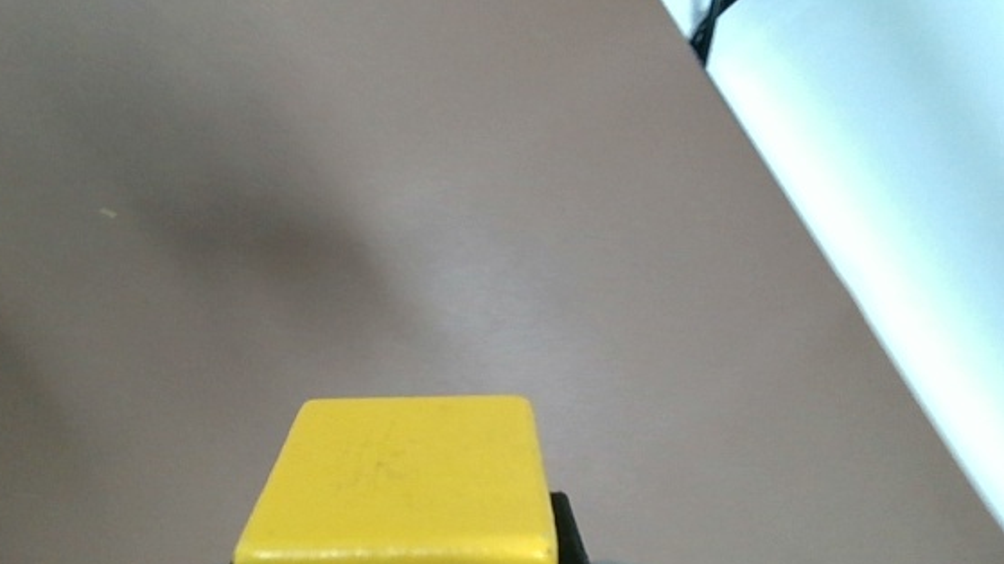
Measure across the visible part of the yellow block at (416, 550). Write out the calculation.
Real size ~ 5.0 cm
Opposite edges: (236, 550), (555, 550)
Size in pixels = 555 - 236 = 319 px
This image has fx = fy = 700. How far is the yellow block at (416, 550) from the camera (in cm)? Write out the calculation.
Distance from the camera = focal length * real size / size in pixels = 700 * 5.0 / 319 = 11.0 cm
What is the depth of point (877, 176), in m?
0.420
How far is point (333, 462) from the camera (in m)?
0.128
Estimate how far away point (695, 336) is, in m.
0.407
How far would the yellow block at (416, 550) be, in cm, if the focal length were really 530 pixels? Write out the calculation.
Distance from the camera = focal length * real size / size in pixels = 530 * 5.0 / 319 = 8.3 cm
